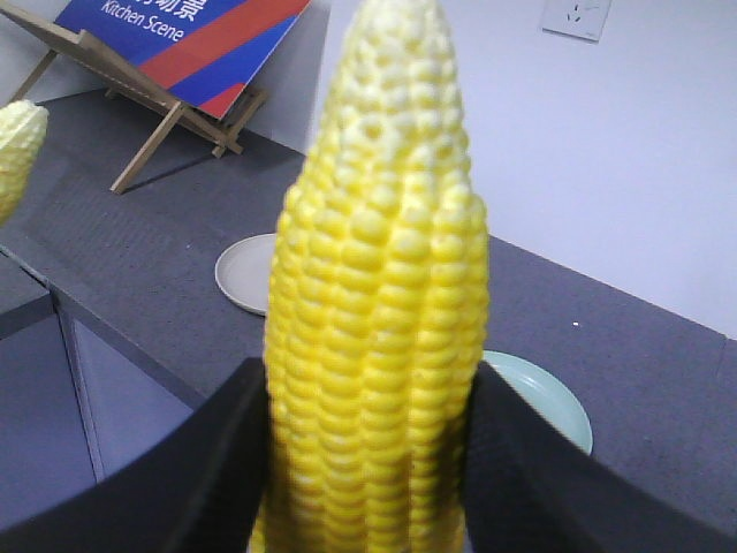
Prompt: Which of the spot at (369, 331) and the spot at (86, 289) is at the greater distance from the camera? Return JSON.
Response: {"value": "spot at (86, 289)"}

Prompt: Which of the spot at (24, 248) and the spot at (318, 482) is at the greater distance from the camera? Return JSON.
Response: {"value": "spot at (24, 248)"}

Prompt: Which of the spot at (473, 372) and the spot at (344, 469) is at the greater distance from the camera? Return JSON.
Response: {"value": "spot at (473, 372)"}

Prompt: what depth is the spot at (428, 258) at
Measure in metres. No need to be exact. Return JSON.
Response: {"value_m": 0.09}

Prompt: What's the spatial distance between the spot at (344, 469) and the spot at (24, 248)? Measure in metres. No need to be exact. Return JSON.
Response: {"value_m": 0.96}

